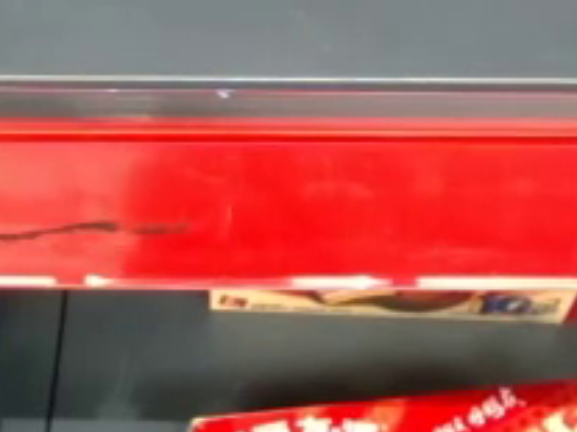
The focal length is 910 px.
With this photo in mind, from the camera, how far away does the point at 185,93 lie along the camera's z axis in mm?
186

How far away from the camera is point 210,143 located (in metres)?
0.19

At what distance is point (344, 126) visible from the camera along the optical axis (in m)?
0.19

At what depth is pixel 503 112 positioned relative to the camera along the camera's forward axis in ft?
0.63
